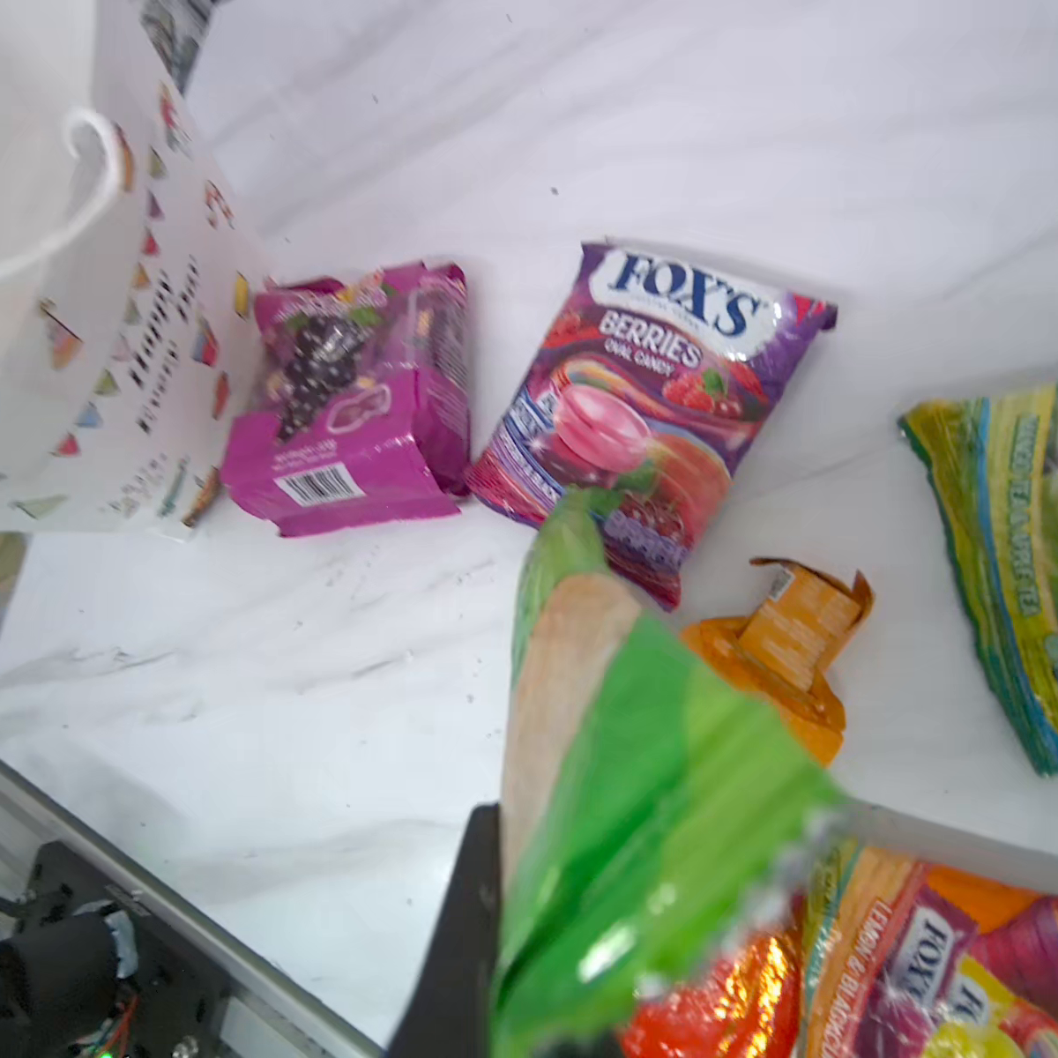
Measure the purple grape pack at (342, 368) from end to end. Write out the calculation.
Real size ≈ 13.8 cm
Endpoints: (340, 283), (347, 527)
Apparent size = √((347 − 340)² + (527 − 283)²) = 244 px
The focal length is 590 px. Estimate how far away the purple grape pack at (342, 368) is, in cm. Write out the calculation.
Depth = focal length × real size ÷ apparent size = 590 × 13.8 ÷ 244 = 33.4 cm
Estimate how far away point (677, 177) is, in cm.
33.7
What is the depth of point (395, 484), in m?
0.313
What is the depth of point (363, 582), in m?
0.365
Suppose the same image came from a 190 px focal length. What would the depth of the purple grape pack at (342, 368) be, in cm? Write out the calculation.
Depth = focal length × real size ÷ apparent size = 190 × 13.8 ÷ 244 = 10.7 cm
